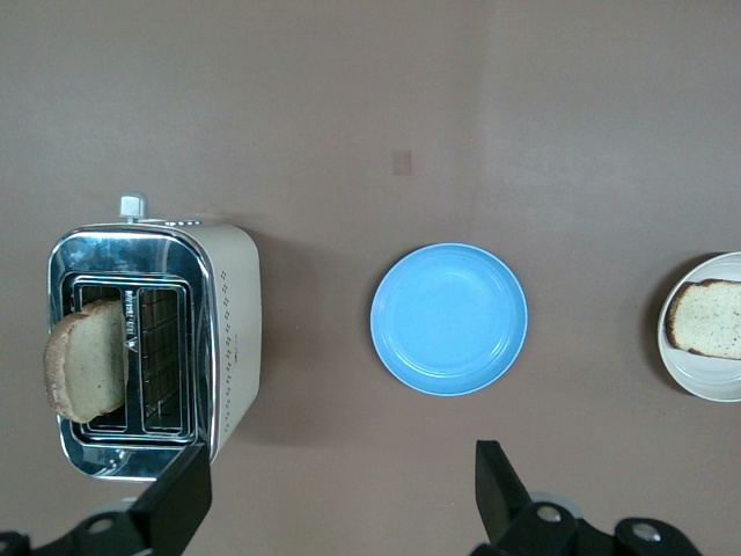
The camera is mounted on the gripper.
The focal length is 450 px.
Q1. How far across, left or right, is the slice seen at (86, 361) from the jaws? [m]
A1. left: 0.242

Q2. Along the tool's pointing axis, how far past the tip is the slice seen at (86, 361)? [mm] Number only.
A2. 223

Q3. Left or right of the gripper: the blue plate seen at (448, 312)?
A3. right

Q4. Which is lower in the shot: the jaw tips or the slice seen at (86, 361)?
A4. The jaw tips.

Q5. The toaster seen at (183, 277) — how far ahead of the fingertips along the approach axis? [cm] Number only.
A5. 23.9

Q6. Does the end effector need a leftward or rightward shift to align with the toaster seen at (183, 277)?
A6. left

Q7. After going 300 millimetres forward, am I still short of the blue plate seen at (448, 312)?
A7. Yes.

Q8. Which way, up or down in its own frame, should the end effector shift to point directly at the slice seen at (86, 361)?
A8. down

